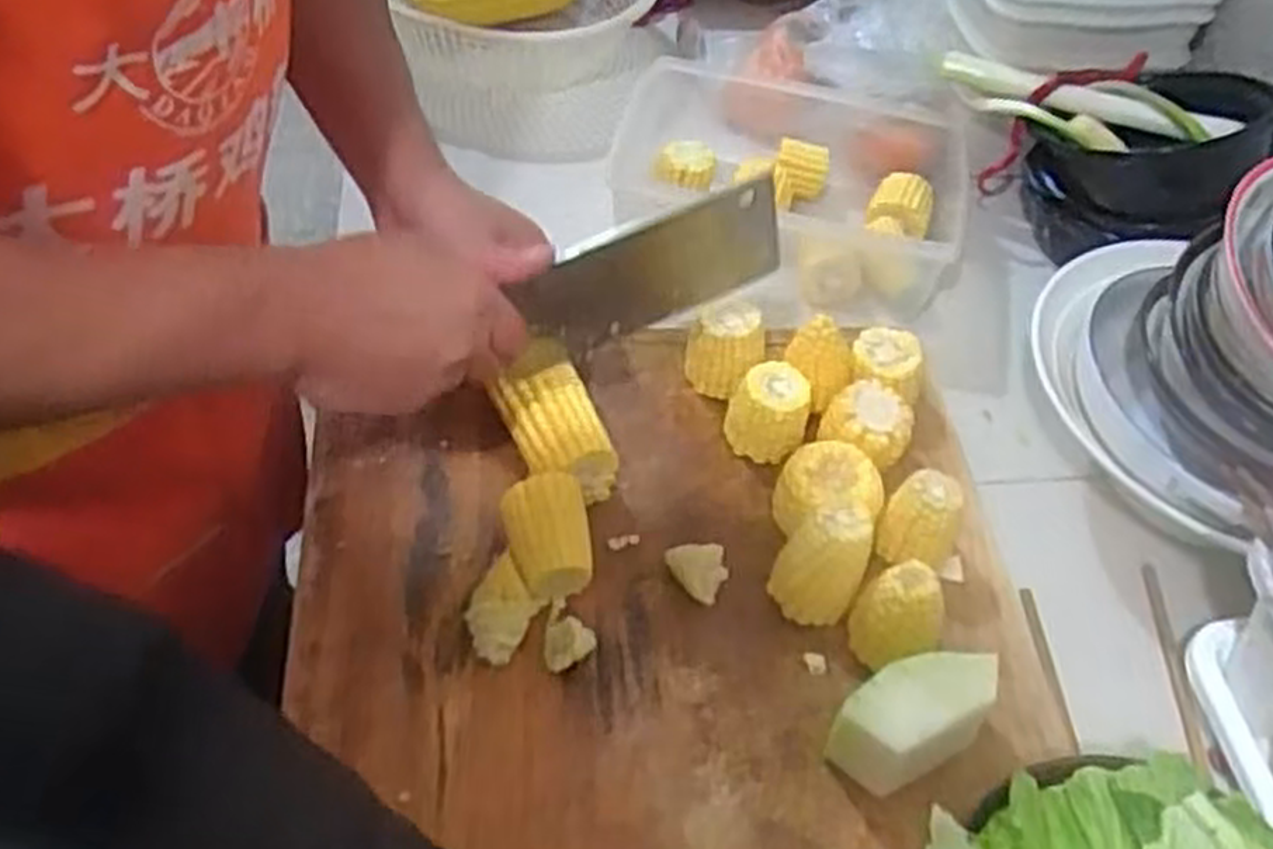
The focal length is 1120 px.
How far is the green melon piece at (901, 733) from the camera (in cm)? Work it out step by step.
Edges: (834, 767), (998, 657)
Real size ~ 10.9 cm
Apparent size = sqrt((998 - 834)**2 + (767 - 657)**2) = 197 px
Distance from the camera = focal length * real size / apparent size = 1120 * 10.9 / 197 = 62.0 cm
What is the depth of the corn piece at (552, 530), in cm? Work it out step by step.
Edges: (532, 474), (561, 603)
Real size ~ 8.2 cm
Apparent size = sqrt((561 - 532)**2 + (603 - 474)**2) = 132 px
Distance from the camera = focal length * real size / apparent size = 1120 * 8.2 / 132 = 69.6 cm
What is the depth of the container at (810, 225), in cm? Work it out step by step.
Edges: (610, 153), (964, 230)
Real size ~ 32.3 cm
Apparent size = sqrt((964 - 610)**2 + (230 - 153)**2) = 362 px
Distance from the camera = focal length * real size / apparent size = 1120 * 32.3 / 362 = 99.9 cm
